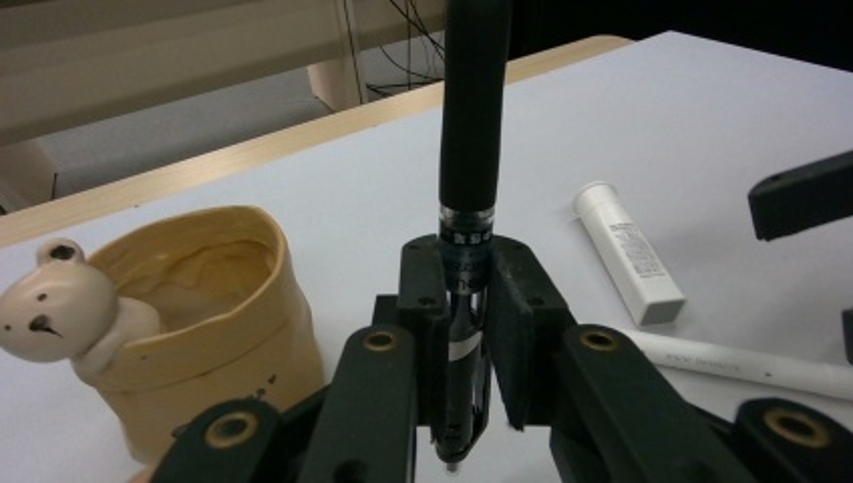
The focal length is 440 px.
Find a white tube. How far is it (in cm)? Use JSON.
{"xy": [652, 296], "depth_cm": 20.0}
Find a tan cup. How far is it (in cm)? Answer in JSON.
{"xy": [200, 264], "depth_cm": 18.8}
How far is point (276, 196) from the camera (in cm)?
32.3
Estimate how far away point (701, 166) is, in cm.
31.3
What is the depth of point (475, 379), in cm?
10.2
